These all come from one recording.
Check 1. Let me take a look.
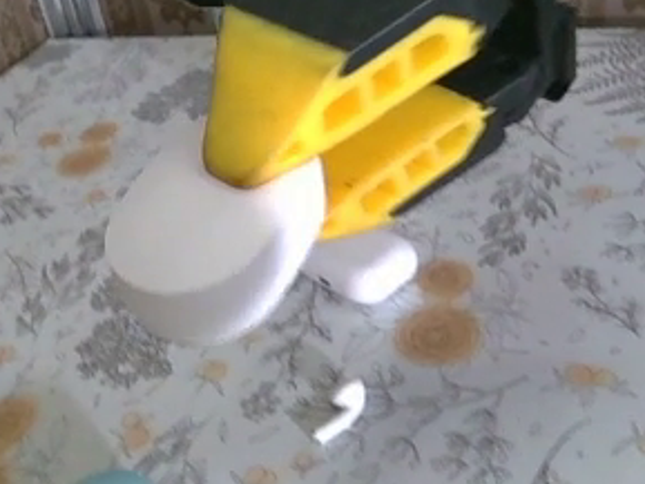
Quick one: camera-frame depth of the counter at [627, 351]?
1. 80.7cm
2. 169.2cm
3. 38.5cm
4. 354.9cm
3.
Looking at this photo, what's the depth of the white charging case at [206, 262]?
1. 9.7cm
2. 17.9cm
2.
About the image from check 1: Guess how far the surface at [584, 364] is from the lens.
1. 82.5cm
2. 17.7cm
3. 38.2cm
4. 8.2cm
3.
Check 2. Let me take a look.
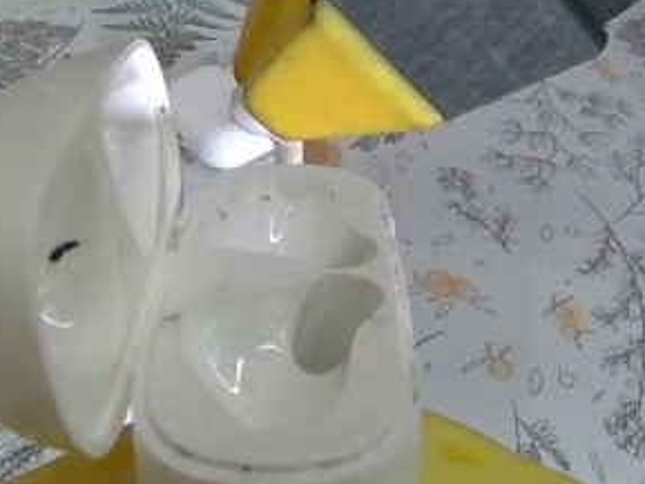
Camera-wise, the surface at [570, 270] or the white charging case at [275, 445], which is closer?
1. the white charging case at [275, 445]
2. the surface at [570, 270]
1.
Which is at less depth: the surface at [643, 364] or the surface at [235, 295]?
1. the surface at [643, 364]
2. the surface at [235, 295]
2.
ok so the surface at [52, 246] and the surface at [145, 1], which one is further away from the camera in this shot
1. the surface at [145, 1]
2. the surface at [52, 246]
1.
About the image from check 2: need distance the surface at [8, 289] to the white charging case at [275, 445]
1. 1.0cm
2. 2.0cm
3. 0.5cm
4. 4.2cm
2.
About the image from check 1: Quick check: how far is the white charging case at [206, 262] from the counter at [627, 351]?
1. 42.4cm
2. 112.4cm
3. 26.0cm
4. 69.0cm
3.
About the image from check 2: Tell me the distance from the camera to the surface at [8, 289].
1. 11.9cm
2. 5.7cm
2.
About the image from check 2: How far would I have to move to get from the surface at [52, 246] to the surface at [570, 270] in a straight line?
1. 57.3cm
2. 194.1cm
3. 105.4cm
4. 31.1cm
4.
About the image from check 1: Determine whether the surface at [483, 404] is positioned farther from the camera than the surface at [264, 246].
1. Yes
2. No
1.
